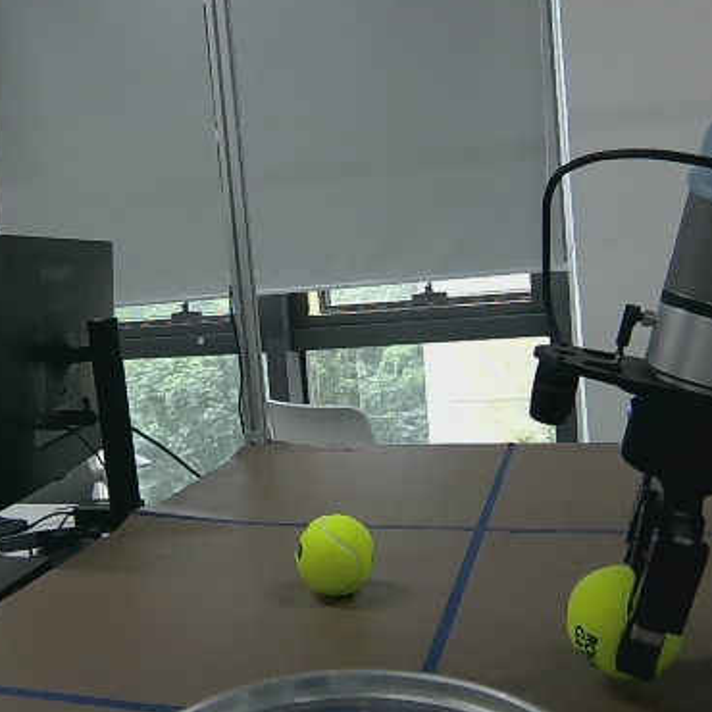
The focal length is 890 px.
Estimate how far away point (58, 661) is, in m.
0.673
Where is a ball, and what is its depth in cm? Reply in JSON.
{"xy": [333, 553], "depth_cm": 73.8}
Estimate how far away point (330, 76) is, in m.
2.474
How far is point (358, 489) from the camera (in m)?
1.081
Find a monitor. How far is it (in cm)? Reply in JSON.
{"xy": [25, 330], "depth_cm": 109.0}
